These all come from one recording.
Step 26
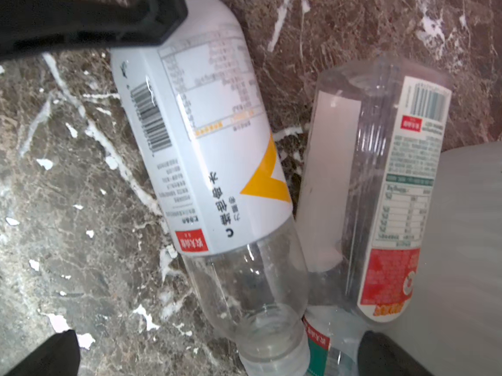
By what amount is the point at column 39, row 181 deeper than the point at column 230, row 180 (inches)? Just about 1.2 in.
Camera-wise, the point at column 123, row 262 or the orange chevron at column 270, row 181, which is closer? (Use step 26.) I'd say the orange chevron at column 270, row 181.
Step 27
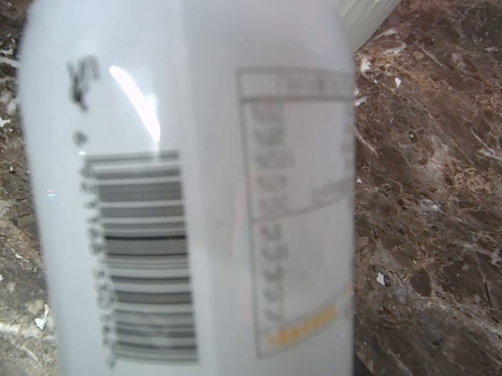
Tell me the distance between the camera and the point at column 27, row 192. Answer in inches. Around 7.4 in.
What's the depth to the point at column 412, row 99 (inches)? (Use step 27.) It's about 10.5 in away.
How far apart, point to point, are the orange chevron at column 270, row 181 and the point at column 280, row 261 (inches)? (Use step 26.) Just about 1.5 in.
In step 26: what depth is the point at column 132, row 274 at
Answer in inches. Roughly 6.9 in from the viewpoint.
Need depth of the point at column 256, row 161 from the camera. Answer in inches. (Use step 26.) Approximately 5.1 in.
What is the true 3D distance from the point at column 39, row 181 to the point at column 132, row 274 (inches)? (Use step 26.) Straight line: 2.9 in.
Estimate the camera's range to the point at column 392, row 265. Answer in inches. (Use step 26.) I'd estimate 6.4 in.
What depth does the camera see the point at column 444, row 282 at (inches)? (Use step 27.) Estimated at 9.1 in.
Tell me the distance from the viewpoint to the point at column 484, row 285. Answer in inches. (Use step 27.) It's about 9.3 in away.
